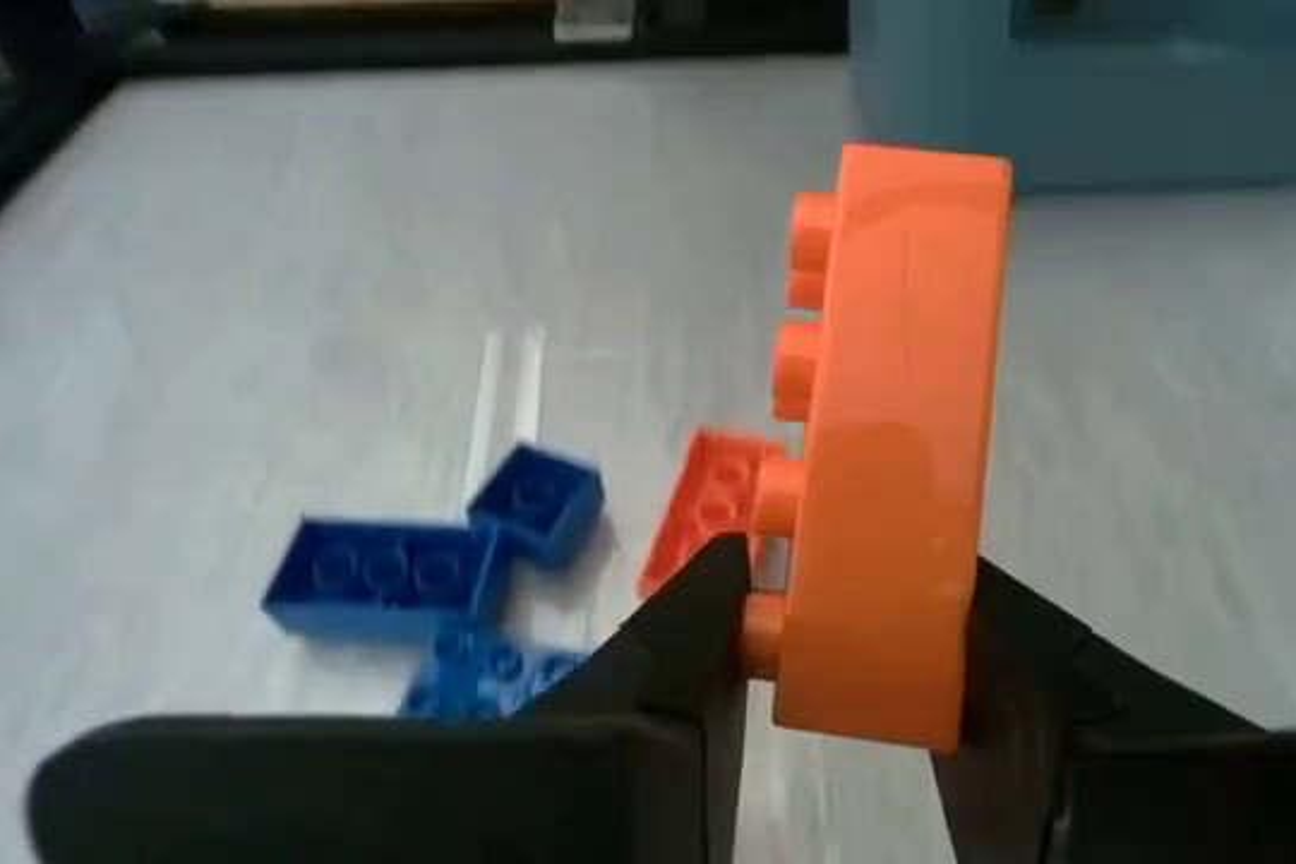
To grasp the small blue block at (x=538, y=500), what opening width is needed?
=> 3.6 centimeters
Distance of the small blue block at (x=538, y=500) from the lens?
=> 25.0 centimeters
